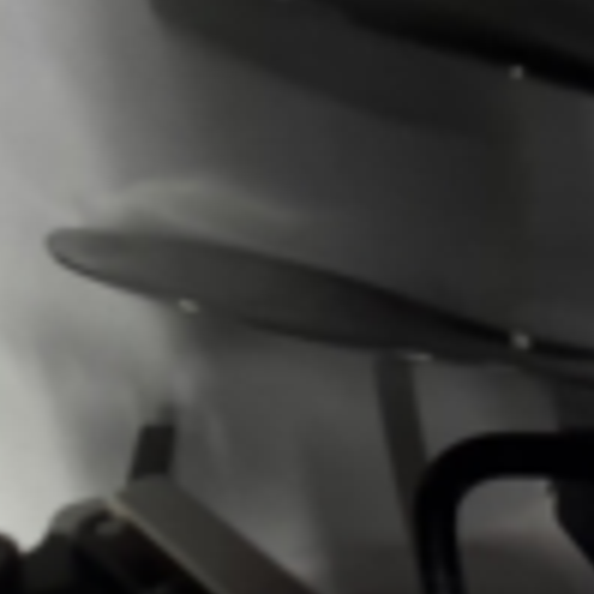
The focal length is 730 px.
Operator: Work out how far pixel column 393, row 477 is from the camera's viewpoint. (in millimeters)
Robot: 169 mm
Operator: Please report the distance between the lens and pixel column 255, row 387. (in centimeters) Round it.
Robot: 16 cm
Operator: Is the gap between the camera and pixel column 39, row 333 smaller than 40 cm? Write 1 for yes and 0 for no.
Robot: 1
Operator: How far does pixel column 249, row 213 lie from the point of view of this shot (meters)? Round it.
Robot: 0.15 m
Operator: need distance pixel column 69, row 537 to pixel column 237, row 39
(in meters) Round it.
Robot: 0.09 m
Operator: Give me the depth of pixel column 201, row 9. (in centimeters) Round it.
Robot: 14 cm
